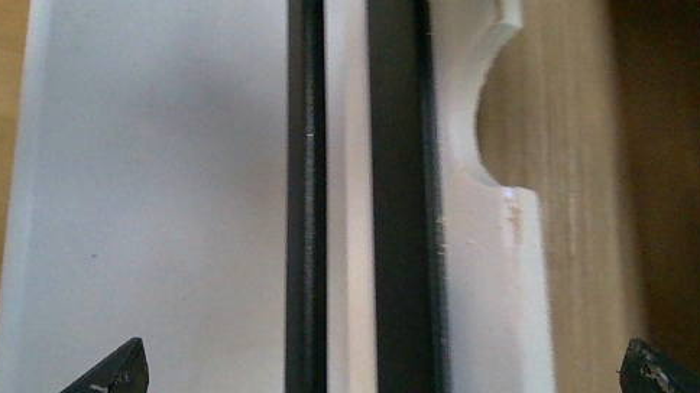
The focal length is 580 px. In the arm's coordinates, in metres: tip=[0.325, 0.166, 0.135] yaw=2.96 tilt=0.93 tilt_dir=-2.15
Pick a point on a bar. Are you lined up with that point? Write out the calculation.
Bar: at (304, 189)
Spot straight below the gripper: (288, 367)
Error right in the image ≈ 0.001 m
Error up in the image ≈ 0.042 m
Image right, in the arm's axes = (cos(yaw), sin(yaw)) = (cos(2.96), sin(2.96)) = (-0.984, 0.181)
Image up, in the arm's axes = (-sin(yaw), cos(yaw)) = (-0.181, -0.984)
Move = error right × image right + error up × image up = 0.001 × (-0.984, 0.181) + 0.042 × (-0.181, -0.984) = (-0.009, -0.041) m
Goal = tip + move = (0.325, 0.166) + (-0.009, -0.041) = (0.316, 0.125) m
Distance to move = √((-0.009)² + (-0.041)²) = 0.042 m
Lined up (within 0.02 m)? 0.042 ≥ 0.02, so no
